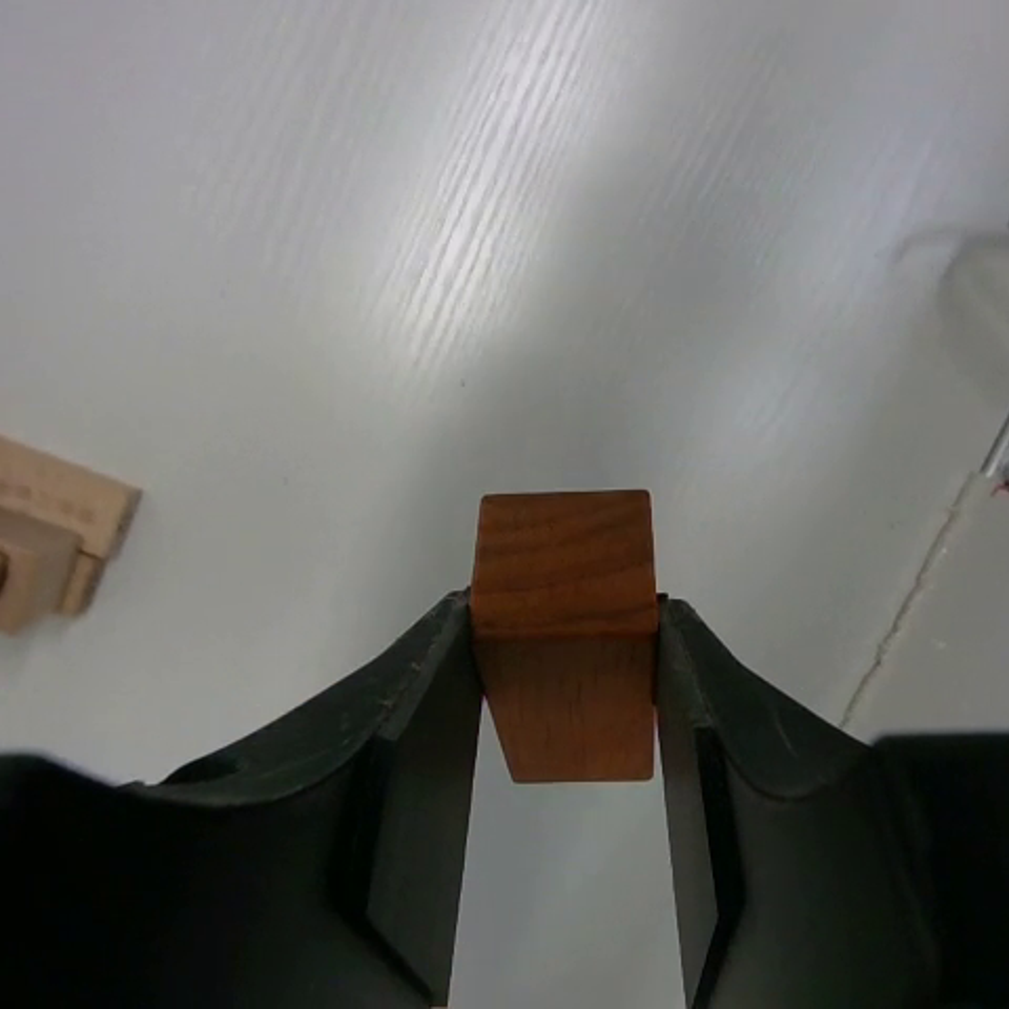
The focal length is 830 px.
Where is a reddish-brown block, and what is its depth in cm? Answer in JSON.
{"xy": [562, 583], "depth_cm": 13.1}
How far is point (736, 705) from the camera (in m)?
0.09
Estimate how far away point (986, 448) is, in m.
0.35
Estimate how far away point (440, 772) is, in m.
0.10
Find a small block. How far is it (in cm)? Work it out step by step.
Position in the image: (38, 551)
Edges: (2, 510), (43, 614)
Size in pixels = sqrt((43 - 2)^2 + (614 - 510)^2) = 112 px
Real size: about 3.7 cm
Depth = focal length * real size / size in pixels = 830 * 3.7 / 112 = 27.4 cm
